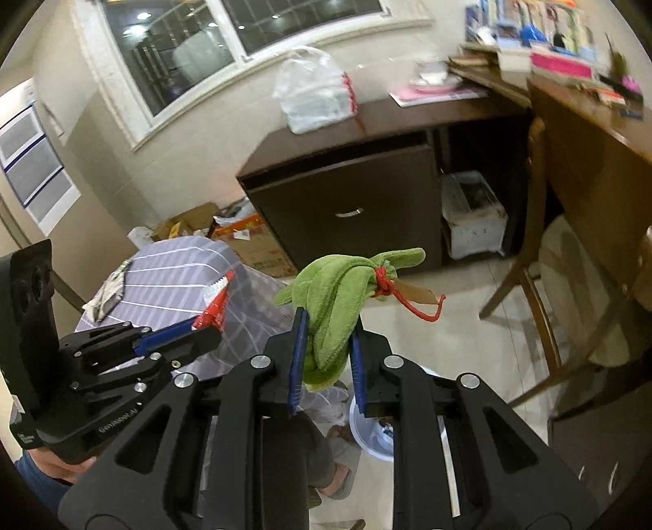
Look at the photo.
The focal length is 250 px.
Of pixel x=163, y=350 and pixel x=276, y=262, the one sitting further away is pixel x=276, y=262.
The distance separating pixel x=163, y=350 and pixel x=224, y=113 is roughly 1.11m.
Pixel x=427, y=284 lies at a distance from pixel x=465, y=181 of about 0.48m.
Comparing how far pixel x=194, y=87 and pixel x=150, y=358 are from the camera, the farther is pixel x=194, y=87.
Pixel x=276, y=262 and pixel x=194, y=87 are 0.99m apart.
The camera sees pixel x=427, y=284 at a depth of 0.95m.
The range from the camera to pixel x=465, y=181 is 0.93m.
